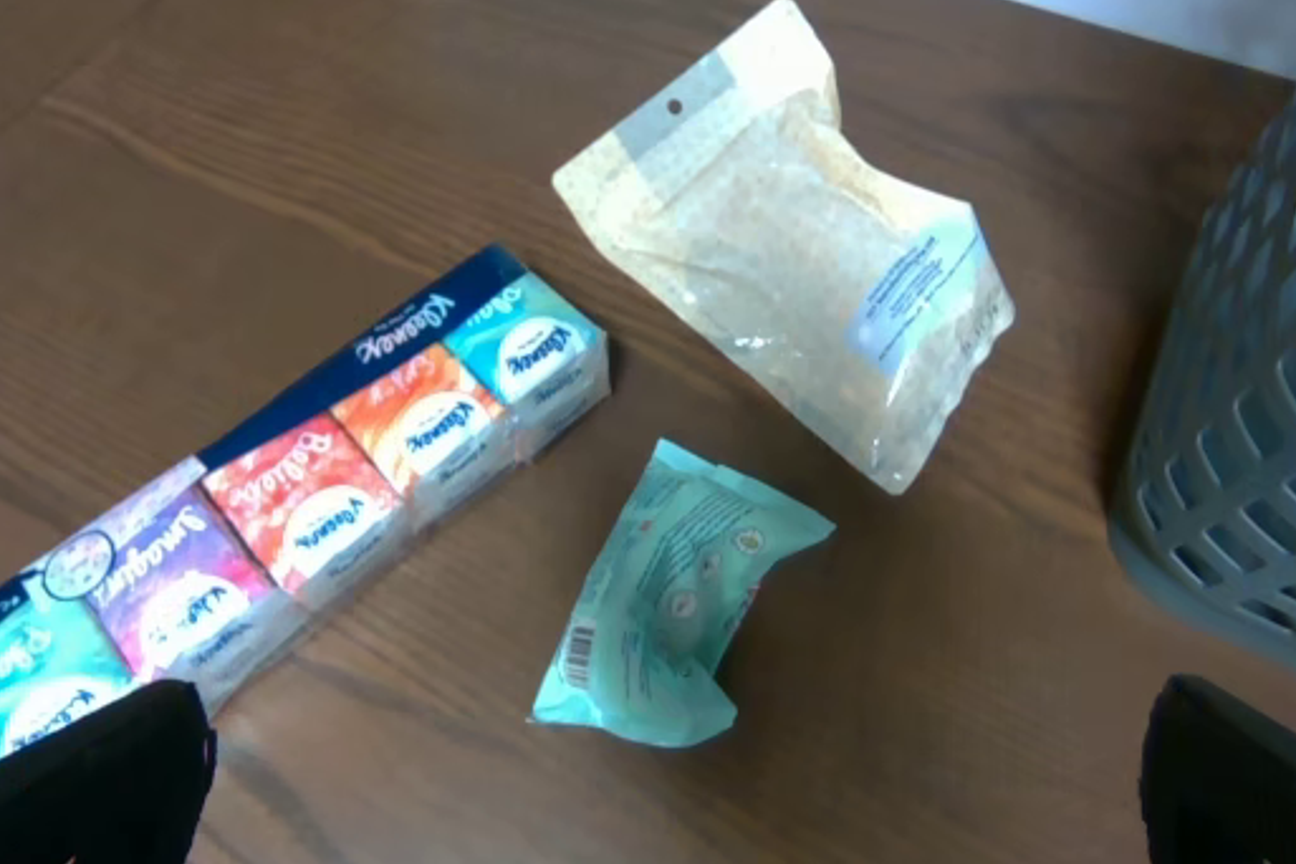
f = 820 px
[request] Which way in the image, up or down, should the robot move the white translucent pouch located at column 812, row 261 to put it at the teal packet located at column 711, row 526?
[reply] down
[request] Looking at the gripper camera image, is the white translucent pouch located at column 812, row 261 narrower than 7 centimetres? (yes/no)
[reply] no
